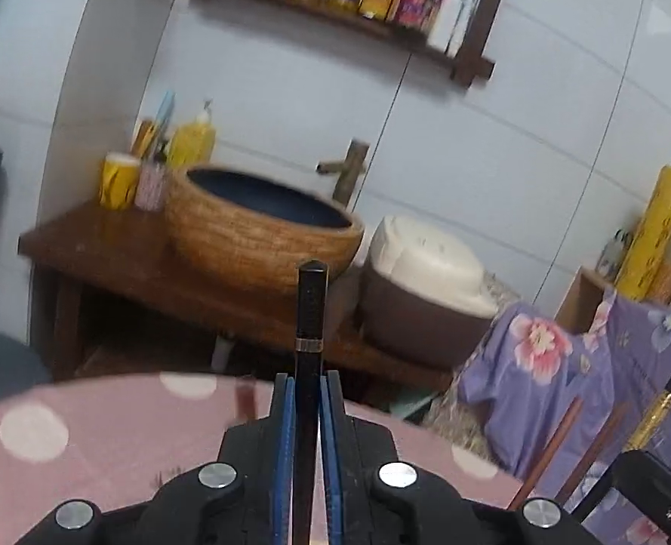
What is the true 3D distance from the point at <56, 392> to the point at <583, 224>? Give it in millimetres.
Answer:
Approximately 1305 mm.
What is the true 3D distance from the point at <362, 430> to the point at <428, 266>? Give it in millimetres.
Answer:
Approximately 612 mm.
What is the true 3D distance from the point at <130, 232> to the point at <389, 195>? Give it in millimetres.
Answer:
Approximately 625 mm.
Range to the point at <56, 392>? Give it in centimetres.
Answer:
Approximately 39.9 cm.
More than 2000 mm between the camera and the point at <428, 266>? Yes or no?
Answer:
No.
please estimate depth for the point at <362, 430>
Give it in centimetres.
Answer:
Approximately 9.9 cm.
